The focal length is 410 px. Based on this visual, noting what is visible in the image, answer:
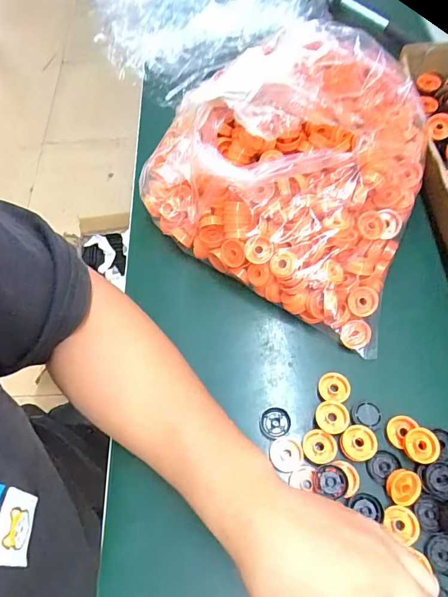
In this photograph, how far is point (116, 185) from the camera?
5.467ft

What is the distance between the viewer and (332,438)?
32.0 cm

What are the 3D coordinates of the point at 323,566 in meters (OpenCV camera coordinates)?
(0.054, 0.144, 0.218)

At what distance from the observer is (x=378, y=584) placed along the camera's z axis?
215 mm

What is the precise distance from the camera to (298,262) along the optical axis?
35.5 cm

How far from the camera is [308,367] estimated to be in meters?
0.361

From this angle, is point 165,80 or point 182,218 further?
point 165,80

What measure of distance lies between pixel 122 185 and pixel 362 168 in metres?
1.439

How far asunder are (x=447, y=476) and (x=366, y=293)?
154 millimetres

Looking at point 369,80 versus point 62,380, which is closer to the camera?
point 62,380

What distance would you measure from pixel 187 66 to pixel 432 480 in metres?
0.519

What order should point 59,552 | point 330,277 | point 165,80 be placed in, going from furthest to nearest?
point 165,80 → point 330,277 → point 59,552

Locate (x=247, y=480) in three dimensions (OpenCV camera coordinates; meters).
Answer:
(0.015, 0.116, 0.259)

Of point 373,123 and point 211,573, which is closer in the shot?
point 211,573

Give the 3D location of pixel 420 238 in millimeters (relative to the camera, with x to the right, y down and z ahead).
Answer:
(193, -59, 402)

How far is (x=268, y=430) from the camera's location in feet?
1.111

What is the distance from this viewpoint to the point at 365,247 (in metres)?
0.362

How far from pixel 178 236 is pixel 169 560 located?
0.916ft

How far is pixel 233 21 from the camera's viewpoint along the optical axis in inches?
23.82

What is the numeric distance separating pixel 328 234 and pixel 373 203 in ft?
0.197

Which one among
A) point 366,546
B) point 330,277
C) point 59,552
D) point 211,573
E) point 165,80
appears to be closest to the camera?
point 366,546

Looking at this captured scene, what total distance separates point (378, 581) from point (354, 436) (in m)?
0.113

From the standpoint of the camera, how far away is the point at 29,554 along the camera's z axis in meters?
0.231
